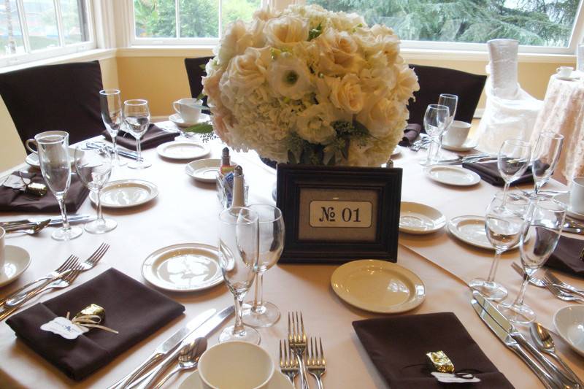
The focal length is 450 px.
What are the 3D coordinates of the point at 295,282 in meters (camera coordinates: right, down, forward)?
(0.01, 0.19, 0.97)

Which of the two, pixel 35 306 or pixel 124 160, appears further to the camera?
pixel 124 160

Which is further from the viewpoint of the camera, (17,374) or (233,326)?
(233,326)

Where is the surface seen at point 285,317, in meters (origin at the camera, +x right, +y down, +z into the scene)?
(-0.01, 0.23, 0.86)

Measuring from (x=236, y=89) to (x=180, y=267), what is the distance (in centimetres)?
41

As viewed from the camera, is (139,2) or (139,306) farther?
(139,2)

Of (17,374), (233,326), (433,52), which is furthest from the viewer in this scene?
(433,52)

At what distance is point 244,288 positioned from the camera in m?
0.77

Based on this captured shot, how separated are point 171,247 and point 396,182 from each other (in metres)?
0.54

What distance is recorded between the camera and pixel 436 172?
1582mm

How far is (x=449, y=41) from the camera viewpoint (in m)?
4.97

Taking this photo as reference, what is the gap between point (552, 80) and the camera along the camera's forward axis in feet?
10.9

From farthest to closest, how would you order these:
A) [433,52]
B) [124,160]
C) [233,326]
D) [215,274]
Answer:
[433,52]
[124,160]
[215,274]
[233,326]

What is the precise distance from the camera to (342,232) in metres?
1.07

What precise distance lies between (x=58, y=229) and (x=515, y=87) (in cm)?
387

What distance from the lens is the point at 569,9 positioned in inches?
200

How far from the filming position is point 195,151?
1654 millimetres

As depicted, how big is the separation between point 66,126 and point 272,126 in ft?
4.52

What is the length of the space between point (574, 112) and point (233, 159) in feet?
8.80

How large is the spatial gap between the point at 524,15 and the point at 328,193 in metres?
5.12

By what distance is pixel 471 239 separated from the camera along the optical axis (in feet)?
3.86

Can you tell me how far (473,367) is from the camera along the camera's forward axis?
0.76 metres

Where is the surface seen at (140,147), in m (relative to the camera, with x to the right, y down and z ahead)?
(-0.55, -0.17, 1.63)
